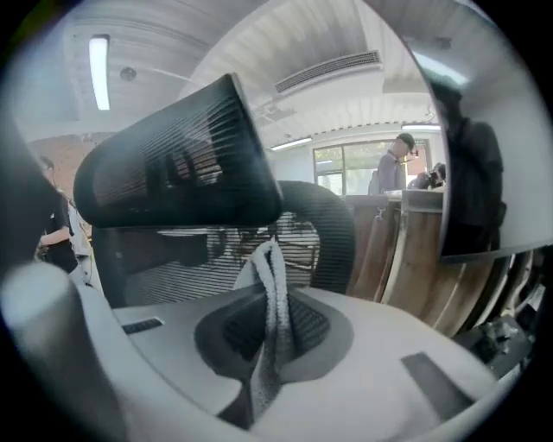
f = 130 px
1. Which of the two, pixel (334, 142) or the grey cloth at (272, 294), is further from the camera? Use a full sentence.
Given pixel (334, 142) and the grey cloth at (272, 294), the farther one from the lens is pixel (334, 142).
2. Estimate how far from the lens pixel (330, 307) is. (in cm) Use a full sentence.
Pixel (330, 307) sits 6.5 centimeters from the camera.
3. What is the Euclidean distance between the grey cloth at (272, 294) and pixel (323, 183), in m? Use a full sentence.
Measured in 3D, the distance from the grey cloth at (272, 294) to pixel (323, 183) is 3.643 meters.
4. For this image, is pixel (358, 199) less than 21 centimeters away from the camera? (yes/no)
no
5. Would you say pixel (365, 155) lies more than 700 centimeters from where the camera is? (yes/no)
no
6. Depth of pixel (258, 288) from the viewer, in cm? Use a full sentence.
The depth of pixel (258, 288) is 9.4 centimeters.
